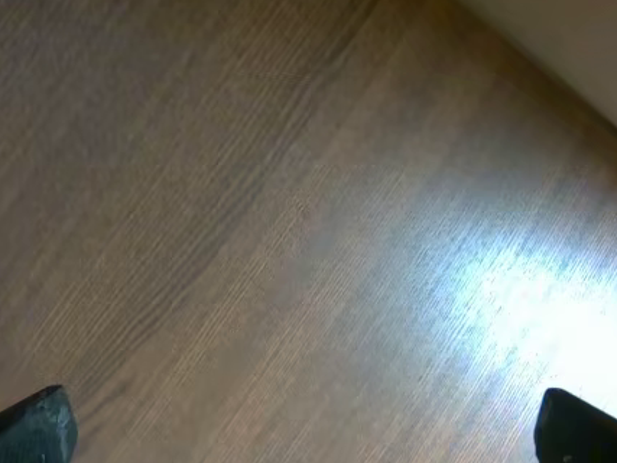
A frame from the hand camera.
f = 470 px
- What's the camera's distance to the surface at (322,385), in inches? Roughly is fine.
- About 14 inches from the camera.
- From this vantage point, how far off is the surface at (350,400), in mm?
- That's 355 millimeters.
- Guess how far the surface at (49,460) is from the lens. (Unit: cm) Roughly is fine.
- The camera is 8 centimeters from the surface at (49,460).
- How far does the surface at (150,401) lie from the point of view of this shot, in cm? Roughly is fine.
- It's 33 centimeters away.
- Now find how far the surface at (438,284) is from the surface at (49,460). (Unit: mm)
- They're about 317 millimeters apart.
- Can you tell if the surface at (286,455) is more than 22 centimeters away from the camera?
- Yes.
